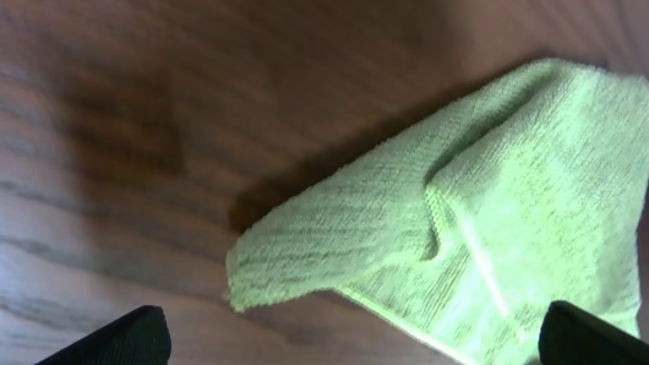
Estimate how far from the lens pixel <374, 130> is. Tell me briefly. Along the camera's viewing axis, pixel <374, 130> is 16.9 cm out.
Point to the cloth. <505, 206>
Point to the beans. The camera can't see the beans from here.
